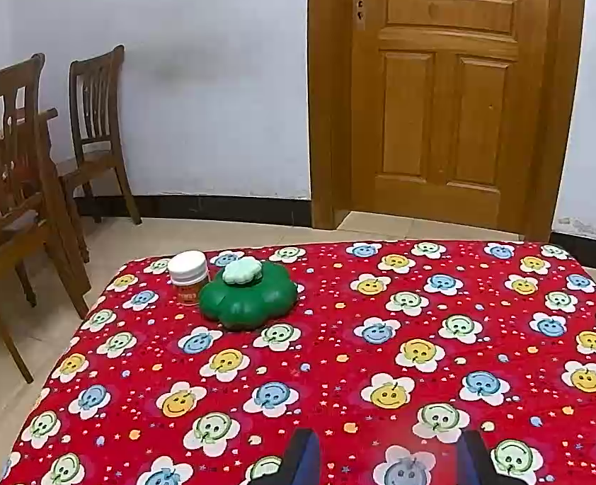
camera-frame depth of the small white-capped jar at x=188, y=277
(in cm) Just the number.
42.5
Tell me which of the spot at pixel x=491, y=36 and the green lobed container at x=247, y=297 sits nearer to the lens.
green lobed container at x=247, y=297
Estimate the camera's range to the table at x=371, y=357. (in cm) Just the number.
33.6
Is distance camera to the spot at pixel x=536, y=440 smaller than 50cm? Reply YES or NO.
YES.
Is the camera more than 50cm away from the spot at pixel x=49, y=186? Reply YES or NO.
YES.
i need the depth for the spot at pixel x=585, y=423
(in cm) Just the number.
23.8
